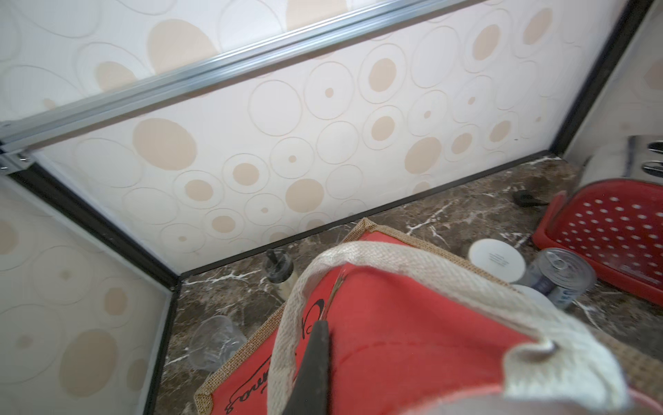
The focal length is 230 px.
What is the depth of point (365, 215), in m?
0.672
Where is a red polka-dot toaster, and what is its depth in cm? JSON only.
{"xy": [583, 217], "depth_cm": 40.4}
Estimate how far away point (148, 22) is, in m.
0.336
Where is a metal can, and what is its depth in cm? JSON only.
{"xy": [560, 274], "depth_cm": 38.7}
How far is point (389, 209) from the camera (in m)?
0.658
